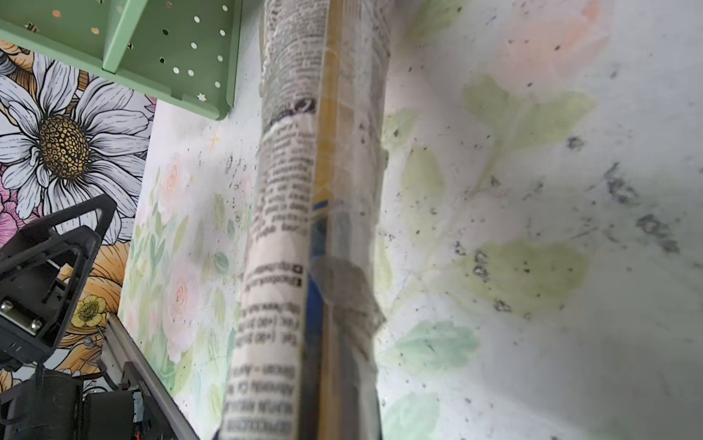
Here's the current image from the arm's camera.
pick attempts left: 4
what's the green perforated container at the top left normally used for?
It's normally used for holding or organizing small items.

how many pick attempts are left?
There are 4 pick attempts left.

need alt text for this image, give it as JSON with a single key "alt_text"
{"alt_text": "A roll wrapped in printed paper and clear tape over a floral-patterned surface, with a green perforated container and black gripper parts at the left."}

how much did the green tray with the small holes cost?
Can't tell from the photo.

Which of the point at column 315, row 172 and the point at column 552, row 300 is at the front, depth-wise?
point at column 315, row 172

